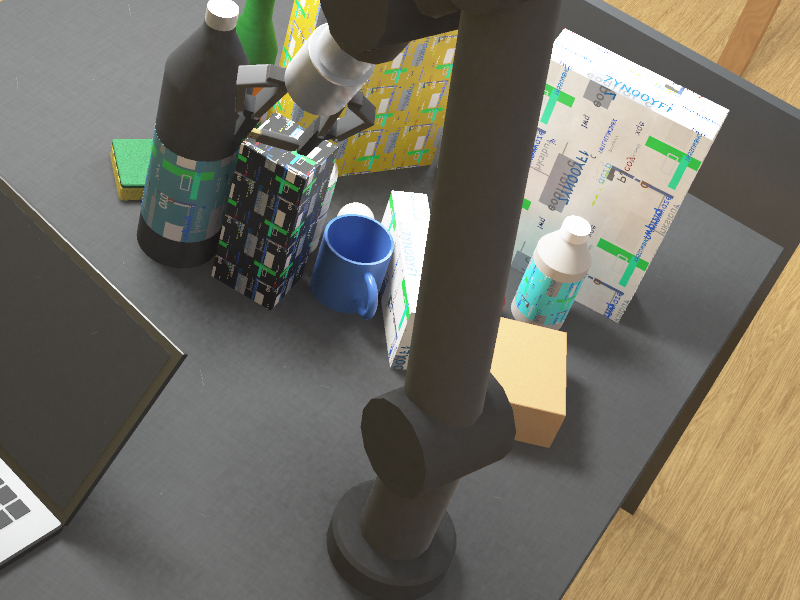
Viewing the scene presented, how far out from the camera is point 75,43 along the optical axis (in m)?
1.827

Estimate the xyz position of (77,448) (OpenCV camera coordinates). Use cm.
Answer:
(-28.6, 13.2, 135.6)

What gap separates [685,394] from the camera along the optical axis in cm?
167.7

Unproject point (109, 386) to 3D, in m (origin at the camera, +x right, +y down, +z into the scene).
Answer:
(-0.256, 0.076, 1.344)

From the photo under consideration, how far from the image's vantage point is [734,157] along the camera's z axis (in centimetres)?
197.7

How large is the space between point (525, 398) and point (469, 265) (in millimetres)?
400

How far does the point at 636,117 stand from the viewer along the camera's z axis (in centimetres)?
155.4

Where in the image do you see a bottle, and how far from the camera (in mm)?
(554, 275), 1623 mm

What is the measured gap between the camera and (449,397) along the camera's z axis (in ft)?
4.084

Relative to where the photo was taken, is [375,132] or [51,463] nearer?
[51,463]

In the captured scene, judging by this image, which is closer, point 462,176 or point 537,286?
point 462,176

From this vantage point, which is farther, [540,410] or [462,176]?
[540,410]

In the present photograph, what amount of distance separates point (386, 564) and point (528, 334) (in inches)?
13.01

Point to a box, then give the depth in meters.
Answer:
(612, 164), 1.601 meters

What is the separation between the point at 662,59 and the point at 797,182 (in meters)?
0.233

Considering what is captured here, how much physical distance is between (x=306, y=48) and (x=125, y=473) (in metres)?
0.447

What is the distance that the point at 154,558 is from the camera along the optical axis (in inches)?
54.08

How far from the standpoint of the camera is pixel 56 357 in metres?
1.369

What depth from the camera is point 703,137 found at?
1533mm
